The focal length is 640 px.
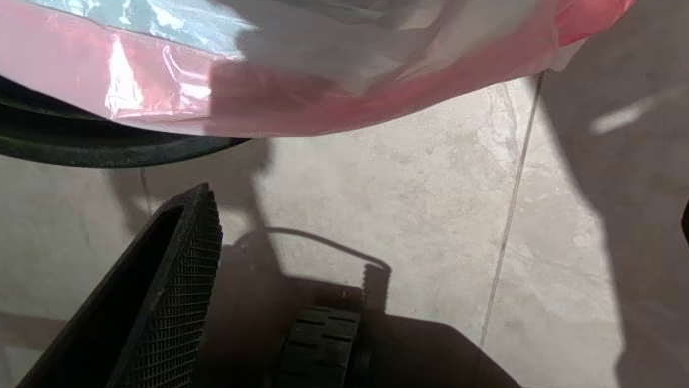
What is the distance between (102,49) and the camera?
0.542 feet

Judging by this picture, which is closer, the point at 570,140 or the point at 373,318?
the point at 570,140

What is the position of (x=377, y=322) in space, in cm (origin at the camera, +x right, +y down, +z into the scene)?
(3.1, 12.1, 59.8)

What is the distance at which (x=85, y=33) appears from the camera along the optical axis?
16.4cm

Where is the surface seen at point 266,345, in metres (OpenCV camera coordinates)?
(-0.077, 0.151, 0.644)

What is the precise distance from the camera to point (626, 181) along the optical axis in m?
0.461

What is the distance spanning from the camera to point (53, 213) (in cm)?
60.7

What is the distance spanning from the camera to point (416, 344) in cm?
60.5

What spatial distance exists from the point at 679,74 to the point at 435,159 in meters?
0.179

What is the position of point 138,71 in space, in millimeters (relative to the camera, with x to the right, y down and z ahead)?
(-51, -30, 167)

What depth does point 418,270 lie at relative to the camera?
0.552 metres

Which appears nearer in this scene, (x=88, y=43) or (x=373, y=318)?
(x=88, y=43)

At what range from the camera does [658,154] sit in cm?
44.5

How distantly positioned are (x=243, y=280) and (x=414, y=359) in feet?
0.590

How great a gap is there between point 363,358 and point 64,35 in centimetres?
43.6

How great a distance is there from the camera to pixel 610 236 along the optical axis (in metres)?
0.490

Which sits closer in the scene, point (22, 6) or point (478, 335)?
point (22, 6)

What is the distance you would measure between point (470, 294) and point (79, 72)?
17.36 inches

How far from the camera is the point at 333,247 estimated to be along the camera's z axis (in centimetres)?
55.8

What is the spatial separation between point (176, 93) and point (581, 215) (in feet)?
1.279

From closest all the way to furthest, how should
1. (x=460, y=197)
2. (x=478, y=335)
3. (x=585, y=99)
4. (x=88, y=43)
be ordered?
(x=88, y=43), (x=585, y=99), (x=460, y=197), (x=478, y=335)

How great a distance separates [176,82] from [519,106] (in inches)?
12.84

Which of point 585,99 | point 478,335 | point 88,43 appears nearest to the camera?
point 88,43
